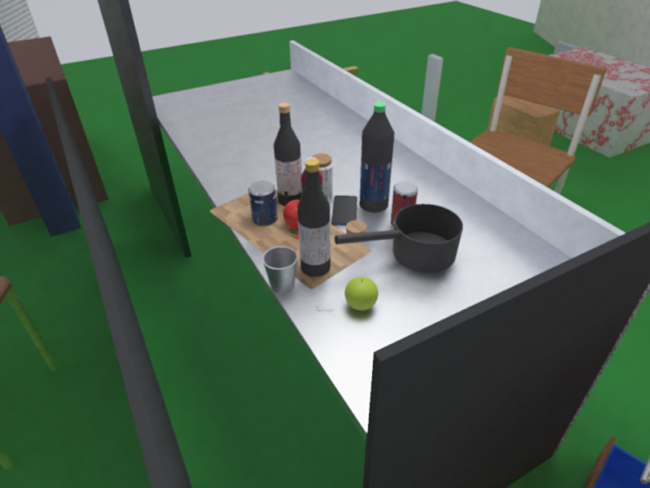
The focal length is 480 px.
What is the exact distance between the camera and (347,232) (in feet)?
4.29

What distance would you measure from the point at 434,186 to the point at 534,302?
0.74 metres

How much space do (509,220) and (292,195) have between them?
628 mm

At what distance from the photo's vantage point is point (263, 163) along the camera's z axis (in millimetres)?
1637

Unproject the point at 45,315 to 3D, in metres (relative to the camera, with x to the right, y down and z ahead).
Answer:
(-1.210, 0.307, 2.068)

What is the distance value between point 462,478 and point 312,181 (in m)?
0.82

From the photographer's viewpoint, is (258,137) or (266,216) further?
(258,137)

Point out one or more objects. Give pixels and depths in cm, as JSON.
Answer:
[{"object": "pot", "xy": [421, 229], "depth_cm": 131.1}, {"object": "cup", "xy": [280, 276], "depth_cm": 109.5}, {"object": "bottle", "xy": [314, 224], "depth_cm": 108.6}]

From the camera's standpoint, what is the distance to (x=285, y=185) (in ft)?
4.53

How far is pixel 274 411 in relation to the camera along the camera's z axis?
1.69 metres

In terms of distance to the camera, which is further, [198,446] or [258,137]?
[258,137]

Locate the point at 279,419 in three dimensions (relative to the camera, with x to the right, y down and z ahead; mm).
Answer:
(-157, 610, 1668)

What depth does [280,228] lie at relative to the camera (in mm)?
1346

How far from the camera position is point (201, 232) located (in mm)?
2515

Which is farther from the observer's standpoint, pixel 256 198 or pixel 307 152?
pixel 307 152

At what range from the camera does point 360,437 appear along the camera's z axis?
63.48 inches

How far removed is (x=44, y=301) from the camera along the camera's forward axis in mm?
2134

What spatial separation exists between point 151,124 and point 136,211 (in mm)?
898
